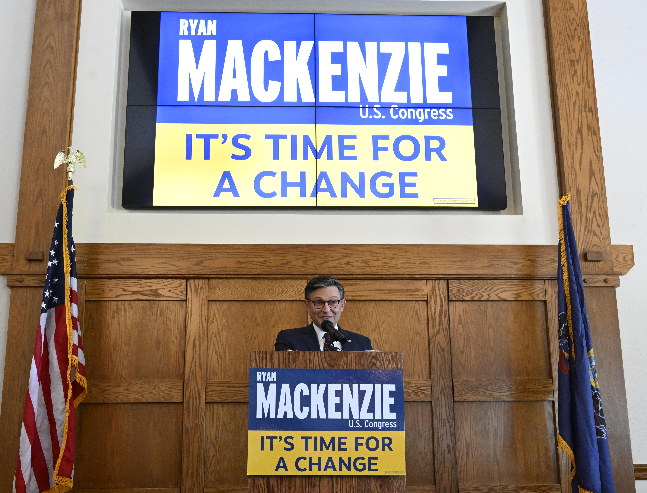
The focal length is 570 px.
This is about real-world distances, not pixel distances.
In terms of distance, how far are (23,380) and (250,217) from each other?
67.0 inches

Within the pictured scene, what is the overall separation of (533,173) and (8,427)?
3.71m

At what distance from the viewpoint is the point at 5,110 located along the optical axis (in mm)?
3855

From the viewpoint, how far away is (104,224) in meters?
3.74

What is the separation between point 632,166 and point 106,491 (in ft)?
13.2

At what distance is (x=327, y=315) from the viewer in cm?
278

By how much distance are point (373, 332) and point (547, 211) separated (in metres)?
1.45

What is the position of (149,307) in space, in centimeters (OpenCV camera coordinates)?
(-111, 39, 364)

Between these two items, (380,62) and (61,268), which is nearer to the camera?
(61,268)

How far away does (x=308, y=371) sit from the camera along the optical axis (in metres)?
2.11

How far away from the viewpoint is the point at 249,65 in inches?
162

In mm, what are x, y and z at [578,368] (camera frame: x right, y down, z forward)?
(1463, 699, 3291)

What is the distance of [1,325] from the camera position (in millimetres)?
3578

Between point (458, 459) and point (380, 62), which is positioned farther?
point (380, 62)

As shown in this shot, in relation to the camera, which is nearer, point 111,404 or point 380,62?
point 111,404

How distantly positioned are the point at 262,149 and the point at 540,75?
2.06 meters

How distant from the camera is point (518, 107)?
406 centimetres

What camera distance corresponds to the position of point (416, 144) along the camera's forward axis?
403 centimetres

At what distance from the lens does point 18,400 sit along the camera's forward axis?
3.44m

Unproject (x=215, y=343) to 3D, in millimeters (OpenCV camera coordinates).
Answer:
(-681, 609, 3604)

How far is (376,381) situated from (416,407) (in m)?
1.58
